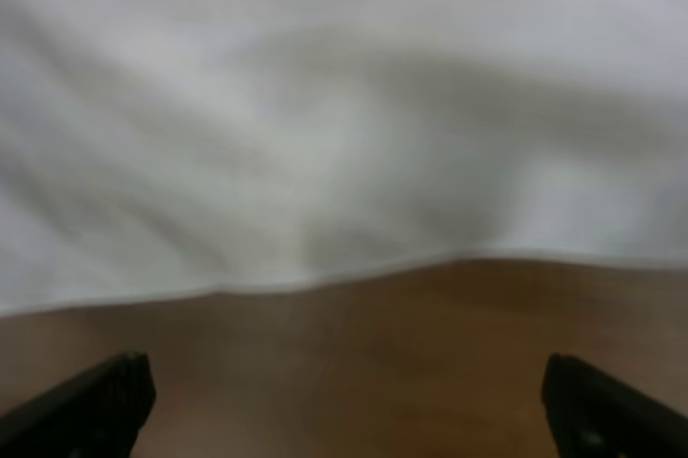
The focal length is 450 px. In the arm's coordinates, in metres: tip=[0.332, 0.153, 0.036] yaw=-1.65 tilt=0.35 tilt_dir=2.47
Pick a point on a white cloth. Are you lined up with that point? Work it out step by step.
White cloth: pixel (204, 129)
Where the gripper would land: (381, 217)
Offset right in the picture ≈ -0.052 m
Offset up in the picture ≈ 0.025 m
Picture right, in the arm's axes = (cos(yaw), sin(yaw)) = (cos(-1.65), sin(-1.65)) = (-0.079, -0.997)
Picture up, in the arm's axes = (-sin(yaw), cos(yaw)) = (0.997, -0.079)
Move = offset right × picture right + offset up × picture up = -0.052 × (-0.079, -0.997) + 0.025 × (0.997, -0.079) = (0.029, 0.050) m
Target = tip + move = (0.332, 0.153) + (0.029, 0.050) = (0.361, 0.203) m
Length of the move = √(0.029² + 0.050²) = 0.058 m
Lined up (within 0.02 m)? 0.058 ≥ 0.02, so no
